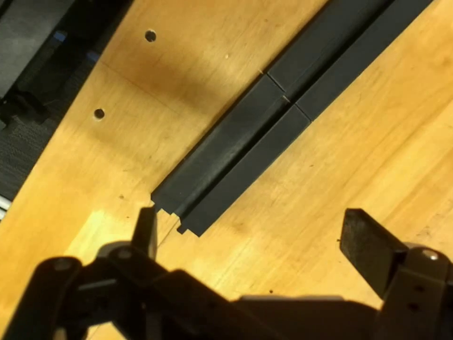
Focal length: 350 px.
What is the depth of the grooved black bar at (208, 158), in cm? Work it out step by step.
Real span ≈ 15.6 cm
Edge pixels: (162, 209), (276, 85)
Span in the image = √((276 − 162)² + (209 − 85)²) = 168 px
Distance from the camera = focal length × real span / span in the image = 350 × 15.6 / 168 = 32.5 cm
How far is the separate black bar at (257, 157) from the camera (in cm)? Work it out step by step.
Real span ≈ 15.5 cm
Edge pixels: (187, 228), (303, 113)
Span in the image = √((303 − 187)² + (228 − 113)²) = 163 px
Distance from the camera = focal length × real span / span in the image = 350 × 15.5 / 163 = 33.3 cm
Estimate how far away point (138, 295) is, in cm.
10.1
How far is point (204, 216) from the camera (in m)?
0.340
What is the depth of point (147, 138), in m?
0.318
